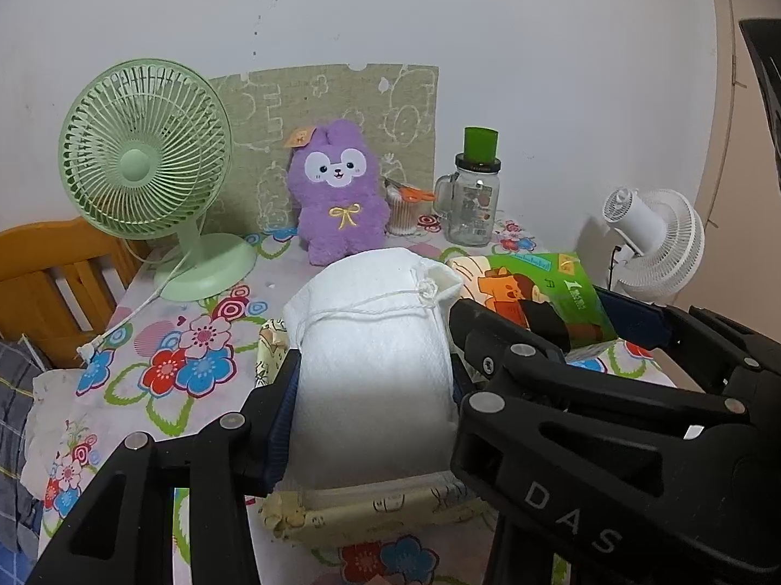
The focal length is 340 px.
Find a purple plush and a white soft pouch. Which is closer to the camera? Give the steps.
Purple plush: at (332, 173), depth ≈ 46.0 cm
White soft pouch: at (374, 408), depth ≈ 9.1 cm
Depths: 9.1 < 46.0
Answer: white soft pouch
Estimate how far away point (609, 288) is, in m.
0.648
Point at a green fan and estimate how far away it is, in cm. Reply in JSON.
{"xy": [145, 139], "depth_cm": 26.3}
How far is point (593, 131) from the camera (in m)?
0.595
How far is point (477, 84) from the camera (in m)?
0.510
